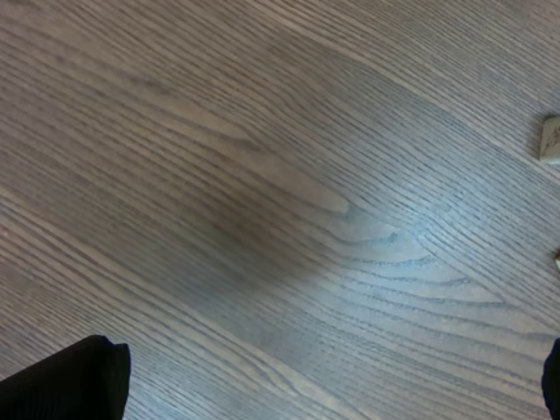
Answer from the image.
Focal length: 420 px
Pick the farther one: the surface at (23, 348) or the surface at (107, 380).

The surface at (23, 348)

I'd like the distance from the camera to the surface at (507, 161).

11.1 inches

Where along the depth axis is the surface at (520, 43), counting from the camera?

10.9 inches

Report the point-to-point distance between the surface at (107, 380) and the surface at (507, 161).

11.1 inches

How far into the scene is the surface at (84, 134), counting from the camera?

12.0 inches

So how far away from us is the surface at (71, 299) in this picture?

12.2 inches

